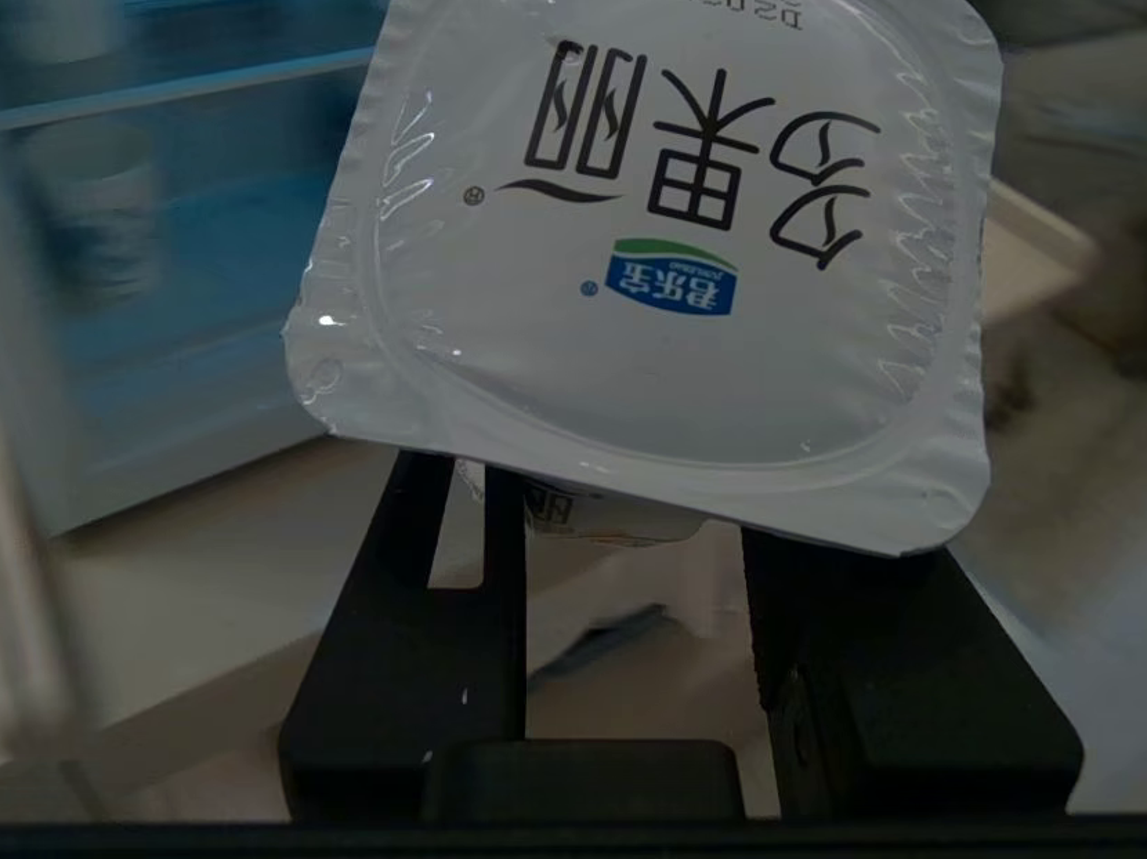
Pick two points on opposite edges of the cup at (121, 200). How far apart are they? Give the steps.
Real size ≈ 6.4 cm
Edge pixels: (48, 225), (161, 188)
Apparent size = √((161 − 48)² + (225 − 188)²) = 119 px
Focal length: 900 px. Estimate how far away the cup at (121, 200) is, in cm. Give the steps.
Distance = focal length × real size ÷ apparent size = 900 × 6.4 ÷ 119 = 48.4 cm
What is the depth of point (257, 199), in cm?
63.7
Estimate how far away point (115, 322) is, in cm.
53.5
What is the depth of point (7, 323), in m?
0.38
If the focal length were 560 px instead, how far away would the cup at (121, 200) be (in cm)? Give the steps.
Distance = focal length × real size ÷ apparent size = 560 × 6.4 ÷ 119 = 30.1 cm
